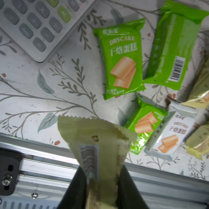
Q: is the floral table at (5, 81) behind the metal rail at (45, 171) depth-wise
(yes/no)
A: No
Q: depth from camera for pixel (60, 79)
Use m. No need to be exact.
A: Roughly 0.13 m from the viewpoint.
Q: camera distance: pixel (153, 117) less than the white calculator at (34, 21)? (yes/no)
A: No
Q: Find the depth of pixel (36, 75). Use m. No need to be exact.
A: 0.13 m.
